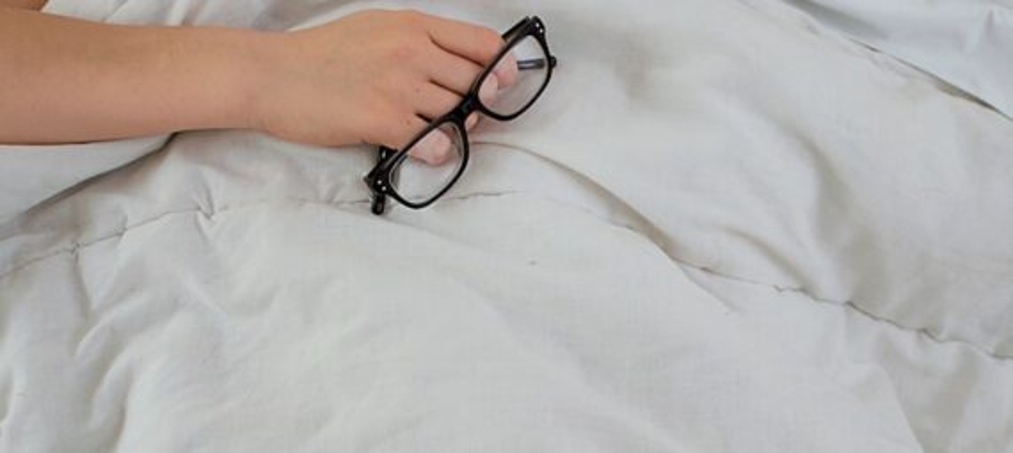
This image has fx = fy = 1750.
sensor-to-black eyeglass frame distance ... 98.0 cm
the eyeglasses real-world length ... 13.5 cm
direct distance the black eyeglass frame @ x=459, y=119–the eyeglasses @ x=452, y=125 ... 0.7 cm
